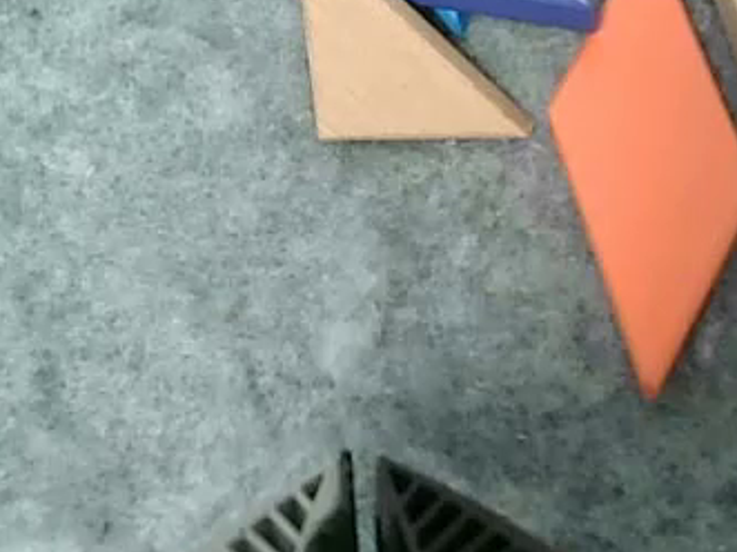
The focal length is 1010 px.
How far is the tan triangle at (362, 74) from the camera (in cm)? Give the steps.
Actual size ≈ 2.2 cm
Opposite edges: (317, 122), (419, 14)
Apparent size = √((419 − 317)² + (122 − 14)²) = 149 px
Distance from the camera = focal length × actual size / apparent size = 1010 × 2.2 / 149 = 14.9 cm
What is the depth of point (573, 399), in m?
0.142
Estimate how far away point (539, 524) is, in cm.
13.7
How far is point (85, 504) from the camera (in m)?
0.146
